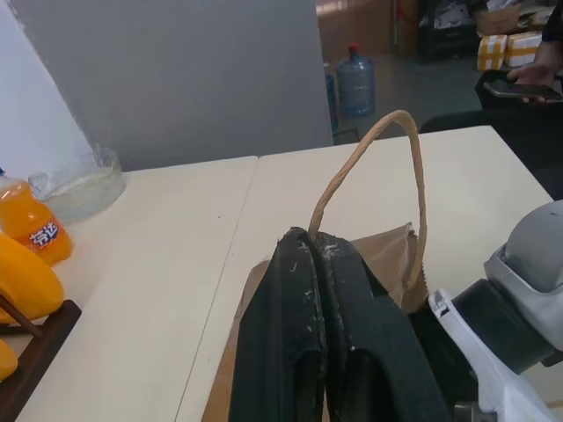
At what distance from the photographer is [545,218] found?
0.17 metres

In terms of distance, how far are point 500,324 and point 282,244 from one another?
15.0 cm

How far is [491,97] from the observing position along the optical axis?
962 millimetres

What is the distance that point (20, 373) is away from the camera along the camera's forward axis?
330 mm

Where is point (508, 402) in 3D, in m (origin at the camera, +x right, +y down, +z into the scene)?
(0.102, 0.085, 0.154)

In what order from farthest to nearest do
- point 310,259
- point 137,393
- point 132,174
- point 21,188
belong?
point 132,174, point 21,188, point 137,393, point 310,259

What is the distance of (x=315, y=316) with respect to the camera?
62 mm

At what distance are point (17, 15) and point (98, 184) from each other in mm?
349

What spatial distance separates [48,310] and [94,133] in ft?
1.56

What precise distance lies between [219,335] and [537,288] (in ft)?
0.88

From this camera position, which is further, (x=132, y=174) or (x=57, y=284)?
(x=132, y=174)

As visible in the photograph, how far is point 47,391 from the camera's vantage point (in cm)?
33.3

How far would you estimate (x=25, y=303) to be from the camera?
33.6 centimetres

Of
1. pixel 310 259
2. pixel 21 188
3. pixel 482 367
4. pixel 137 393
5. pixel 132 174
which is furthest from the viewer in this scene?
pixel 132 174

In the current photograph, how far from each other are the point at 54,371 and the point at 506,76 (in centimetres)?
120.5

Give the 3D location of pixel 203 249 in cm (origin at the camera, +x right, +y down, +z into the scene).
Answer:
(-10.0, 4.7, 45.3)

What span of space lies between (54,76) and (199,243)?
0.49 m

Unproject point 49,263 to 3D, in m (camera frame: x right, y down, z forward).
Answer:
(-0.319, 0.070, 0.475)

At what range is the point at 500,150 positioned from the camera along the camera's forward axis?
490mm

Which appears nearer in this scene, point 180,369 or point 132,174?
point 180,369

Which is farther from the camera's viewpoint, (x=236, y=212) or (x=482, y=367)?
(x=236, y=212)

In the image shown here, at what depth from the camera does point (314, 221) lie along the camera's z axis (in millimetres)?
112

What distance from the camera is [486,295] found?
0.595ft
